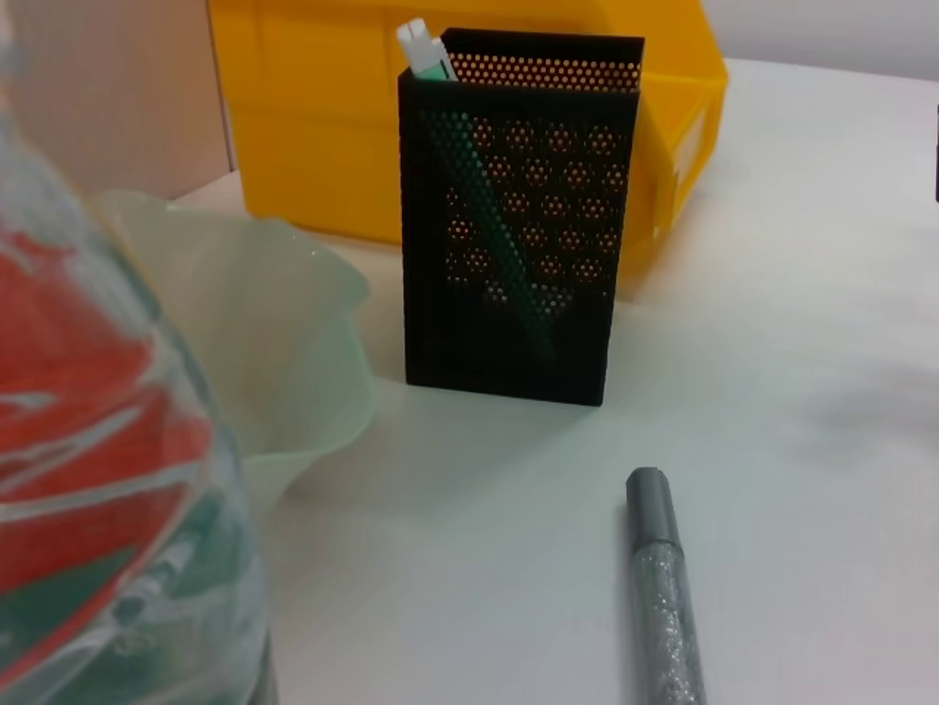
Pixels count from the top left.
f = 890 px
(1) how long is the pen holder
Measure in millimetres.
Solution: 129
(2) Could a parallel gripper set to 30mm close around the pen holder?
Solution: no
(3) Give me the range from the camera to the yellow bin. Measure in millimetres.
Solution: 396
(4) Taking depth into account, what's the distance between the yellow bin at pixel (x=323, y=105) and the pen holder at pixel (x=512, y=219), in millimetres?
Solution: 151
